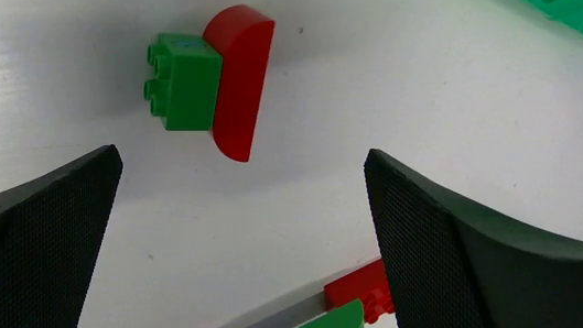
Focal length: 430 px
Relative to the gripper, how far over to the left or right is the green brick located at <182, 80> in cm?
left 2.2
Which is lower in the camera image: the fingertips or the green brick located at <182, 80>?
the fingertips
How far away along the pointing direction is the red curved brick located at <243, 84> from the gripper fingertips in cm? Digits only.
3.3
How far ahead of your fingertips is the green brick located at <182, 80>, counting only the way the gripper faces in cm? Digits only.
2.7
